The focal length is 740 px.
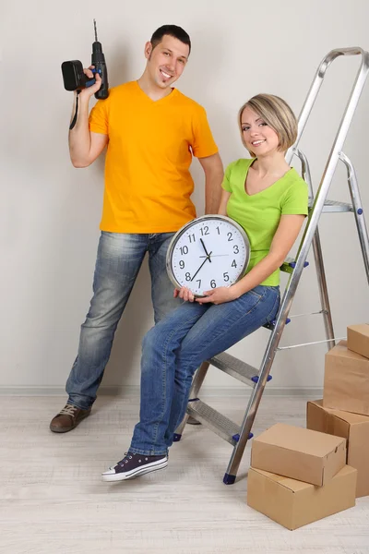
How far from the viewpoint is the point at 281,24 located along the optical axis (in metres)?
3.10

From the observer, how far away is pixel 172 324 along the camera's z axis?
2512mm

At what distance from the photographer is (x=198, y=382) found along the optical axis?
290 centimetres

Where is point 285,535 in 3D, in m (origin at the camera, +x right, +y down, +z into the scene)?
(0.30, 0.77, 2.22)

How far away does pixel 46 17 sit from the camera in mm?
3027

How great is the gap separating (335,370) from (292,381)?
925 mm

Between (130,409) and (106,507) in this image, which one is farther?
(130,409)

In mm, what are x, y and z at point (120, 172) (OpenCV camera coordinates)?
(-250, -409, 2891)

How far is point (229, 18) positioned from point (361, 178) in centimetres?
90

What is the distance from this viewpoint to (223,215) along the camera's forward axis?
8.58ft

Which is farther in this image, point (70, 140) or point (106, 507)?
point (70, 140)

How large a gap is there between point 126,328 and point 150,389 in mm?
917

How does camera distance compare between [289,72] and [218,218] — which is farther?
[289,72]

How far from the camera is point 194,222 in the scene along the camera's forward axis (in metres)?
2.62

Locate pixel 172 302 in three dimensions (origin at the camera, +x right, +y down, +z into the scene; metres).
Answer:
(-0.05, 0.10, 3.03)

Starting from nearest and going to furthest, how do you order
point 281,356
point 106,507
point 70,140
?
point 106,507
point 70,140
point 281,356

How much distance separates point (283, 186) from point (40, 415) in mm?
1439

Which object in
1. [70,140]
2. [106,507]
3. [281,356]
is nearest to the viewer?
[106,507]

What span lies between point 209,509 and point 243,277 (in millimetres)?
763

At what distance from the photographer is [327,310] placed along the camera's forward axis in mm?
2898

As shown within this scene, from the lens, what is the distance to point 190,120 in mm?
2887

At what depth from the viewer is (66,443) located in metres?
2.83

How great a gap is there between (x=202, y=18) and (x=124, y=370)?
5.14 feet
